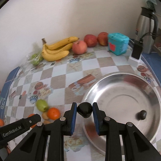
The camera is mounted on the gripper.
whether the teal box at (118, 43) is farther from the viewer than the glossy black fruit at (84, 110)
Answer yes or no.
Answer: yes
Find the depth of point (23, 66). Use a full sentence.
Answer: Along the camera's viewing axis, point (23, 66) is 395 millimeters out.
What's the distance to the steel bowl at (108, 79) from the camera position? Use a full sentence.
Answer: In camera coordinates, the steel bowl at (108, 79) has a depth of 211 millimeters.
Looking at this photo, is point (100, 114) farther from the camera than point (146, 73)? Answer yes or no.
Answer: no
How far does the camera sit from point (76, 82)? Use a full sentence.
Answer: By my estimate, point (76, 82) is 260 millimeters from the camera.
